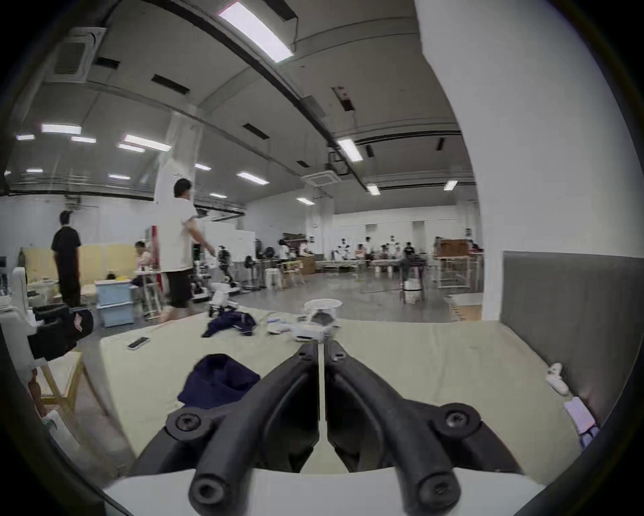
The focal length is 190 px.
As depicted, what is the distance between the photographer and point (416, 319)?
217.5 centimetres

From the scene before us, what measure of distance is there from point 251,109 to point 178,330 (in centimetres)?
588.9

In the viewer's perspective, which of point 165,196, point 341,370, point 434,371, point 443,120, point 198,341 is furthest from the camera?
point 443,120

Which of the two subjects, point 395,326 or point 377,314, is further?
point 377,314

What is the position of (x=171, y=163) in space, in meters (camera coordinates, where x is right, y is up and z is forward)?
(-3.654, 2.318, 3.296)

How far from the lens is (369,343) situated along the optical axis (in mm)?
764

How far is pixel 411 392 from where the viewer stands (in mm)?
416

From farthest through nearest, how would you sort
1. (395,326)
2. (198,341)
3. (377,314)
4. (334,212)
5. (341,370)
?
1. (334,212)
2. (377,314)
3. (395,326)
4. (198,341)
5. (341,370)

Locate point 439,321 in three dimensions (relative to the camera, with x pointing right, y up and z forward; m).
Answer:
(1.418, -0.765, 1.949)

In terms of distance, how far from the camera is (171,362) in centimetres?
52.9

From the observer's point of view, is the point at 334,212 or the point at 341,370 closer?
the point at 341,370

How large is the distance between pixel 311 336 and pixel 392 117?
21.183ft

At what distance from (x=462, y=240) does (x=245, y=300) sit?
4784mm

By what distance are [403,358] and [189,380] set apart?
2.305 ft

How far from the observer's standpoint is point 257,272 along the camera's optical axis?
5.291 meters

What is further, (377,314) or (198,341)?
(377,314)

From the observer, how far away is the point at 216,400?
331mm

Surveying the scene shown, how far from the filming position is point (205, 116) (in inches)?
138.75

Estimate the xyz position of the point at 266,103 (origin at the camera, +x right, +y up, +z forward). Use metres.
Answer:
(-1.567, 4.359, 4.082)

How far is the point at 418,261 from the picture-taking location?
2.831m

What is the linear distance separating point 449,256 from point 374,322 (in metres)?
3.545

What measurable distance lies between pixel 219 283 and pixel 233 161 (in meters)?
5.010

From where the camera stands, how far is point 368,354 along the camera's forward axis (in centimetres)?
67.1
